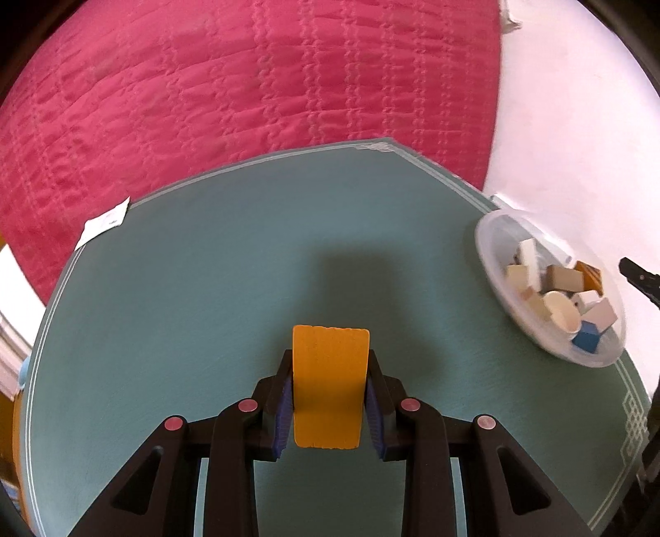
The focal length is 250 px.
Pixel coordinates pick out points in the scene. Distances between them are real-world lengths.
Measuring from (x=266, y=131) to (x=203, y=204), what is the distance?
0.26 m

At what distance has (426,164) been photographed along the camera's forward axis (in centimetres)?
42.8

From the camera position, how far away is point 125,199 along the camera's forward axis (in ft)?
1.40

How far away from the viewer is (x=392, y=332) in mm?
195

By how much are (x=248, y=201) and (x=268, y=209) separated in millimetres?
48

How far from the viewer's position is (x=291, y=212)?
1.037 ft

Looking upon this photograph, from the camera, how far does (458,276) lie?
0.760 feet

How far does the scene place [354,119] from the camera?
1.733 ft

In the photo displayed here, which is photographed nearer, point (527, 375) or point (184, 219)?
point (527, 375)

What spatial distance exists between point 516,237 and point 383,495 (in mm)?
329

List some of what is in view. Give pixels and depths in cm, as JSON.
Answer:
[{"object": "orange block", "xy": [330, 392], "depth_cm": 9.8}, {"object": "green table", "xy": [185, 289], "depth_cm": 23.5}]

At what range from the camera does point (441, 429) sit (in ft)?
0.21

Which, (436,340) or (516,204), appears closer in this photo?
(436,340)

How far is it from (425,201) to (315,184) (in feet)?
0.55

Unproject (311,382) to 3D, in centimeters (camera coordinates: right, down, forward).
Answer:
(-0.8, 3.7, 9.7)

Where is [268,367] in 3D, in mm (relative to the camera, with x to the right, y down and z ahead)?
(-47, 56, 179)

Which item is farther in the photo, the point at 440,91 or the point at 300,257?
the point at 440,91

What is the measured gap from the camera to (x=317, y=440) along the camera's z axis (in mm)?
101
